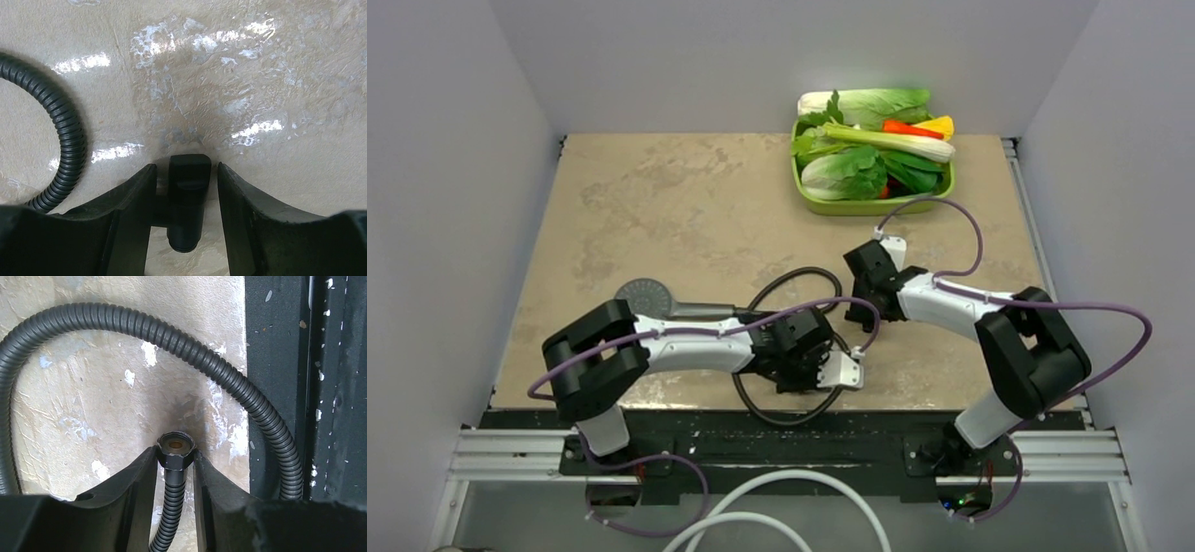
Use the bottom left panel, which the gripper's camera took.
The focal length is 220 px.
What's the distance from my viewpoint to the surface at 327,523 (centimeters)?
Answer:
Looks like 3.1 cm.
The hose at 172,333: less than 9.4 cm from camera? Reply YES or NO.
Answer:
NO
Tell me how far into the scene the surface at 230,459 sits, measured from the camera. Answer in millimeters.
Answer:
It's about 152 mm away.
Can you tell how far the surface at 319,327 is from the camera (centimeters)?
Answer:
About 12.2 cm.
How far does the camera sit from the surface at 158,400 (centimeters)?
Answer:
The camera is 14.2 cm from the surface at 158,400.
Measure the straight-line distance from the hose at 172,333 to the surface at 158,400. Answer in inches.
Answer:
Just about 1.7 in.
